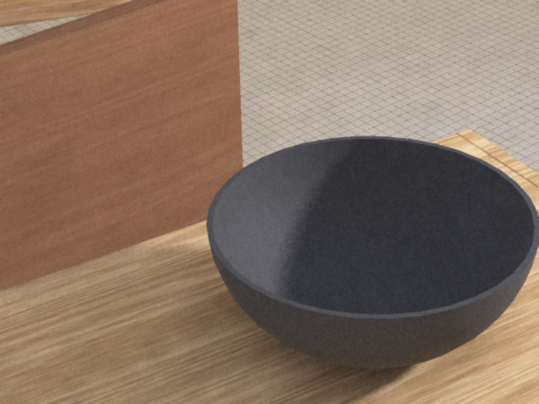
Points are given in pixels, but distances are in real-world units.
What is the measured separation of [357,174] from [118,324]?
15.0cm

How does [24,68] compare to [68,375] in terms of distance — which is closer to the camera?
[68,375]

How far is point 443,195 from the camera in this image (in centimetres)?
74.5

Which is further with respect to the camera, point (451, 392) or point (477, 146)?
point (477, 146)

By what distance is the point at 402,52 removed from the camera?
280.8cm

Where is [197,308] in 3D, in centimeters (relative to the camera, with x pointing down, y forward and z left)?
(5.5, 72.7, 3.7)

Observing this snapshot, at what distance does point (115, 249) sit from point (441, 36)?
1.65 meters

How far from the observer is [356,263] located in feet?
2.45

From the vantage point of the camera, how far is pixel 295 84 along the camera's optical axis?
270.2 centimetres

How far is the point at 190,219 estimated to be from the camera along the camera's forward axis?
1386mm

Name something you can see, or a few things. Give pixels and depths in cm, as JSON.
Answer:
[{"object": "bowl", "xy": [372, 247], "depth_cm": 75.2}]

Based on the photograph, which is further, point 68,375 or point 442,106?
point 442,106

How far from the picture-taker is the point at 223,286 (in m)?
0.74

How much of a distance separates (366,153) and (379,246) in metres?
0.05

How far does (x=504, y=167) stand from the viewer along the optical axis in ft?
2.75

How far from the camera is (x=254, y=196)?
2.401 feet

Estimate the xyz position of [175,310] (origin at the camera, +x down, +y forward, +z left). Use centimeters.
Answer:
(5.6, 72.5, 4.8)

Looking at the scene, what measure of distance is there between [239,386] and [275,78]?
2077 mm
